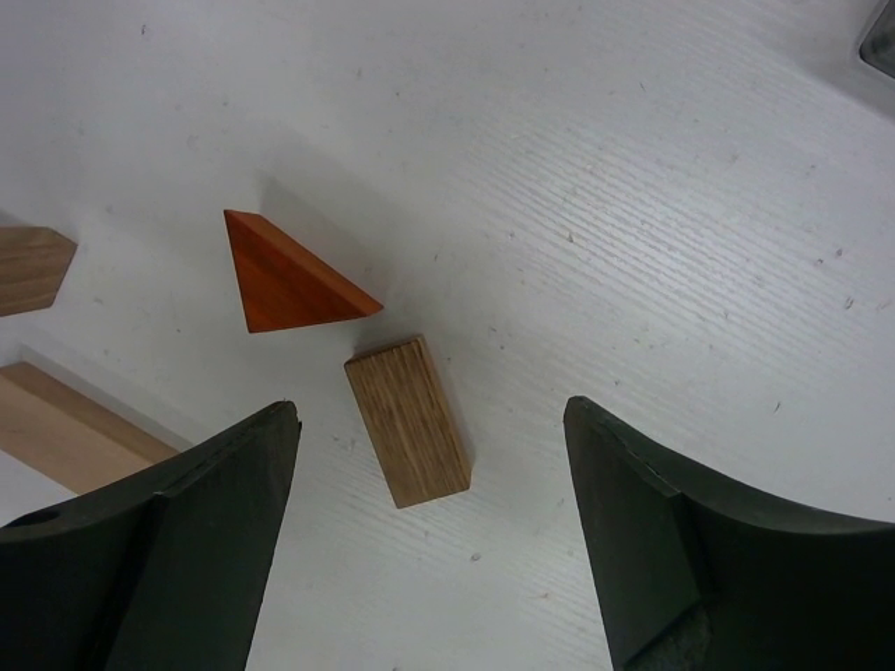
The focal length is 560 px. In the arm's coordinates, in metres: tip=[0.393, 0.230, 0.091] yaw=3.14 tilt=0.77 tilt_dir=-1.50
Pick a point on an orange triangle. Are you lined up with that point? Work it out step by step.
Orange triangle: at (291, 274)
Going straight down, the gripper lands at: (448, 373)
Offset right in the image ~ -0.049 m
Offset up in the image ~ 0.038 m
Image right, in the arm's axes = (cos(yaw), sin(yaw)) = (cos(3.14), sin(3.14)) = (-1.000, 0.002)
Image up, in the arm's axes = (-sin(yaw), cos(yaw)) = (-0.002, -1.000)
Move = offset right * image right + offset up * image up = -0.049 * (-1.000, 0.002) + 0.038 * (-0.002, -1.000) = (0.049, -0.038) m
Goal = tip + move = (0.393, 0.230) + (0.049, -0.038) = (0.442, 0.192) m
Distance to move = sqrt(0.049**2 + (-0.038)**2) = 0.062 m
Lined up (within 0.02 m)? 0.062 >= 0.02, so no
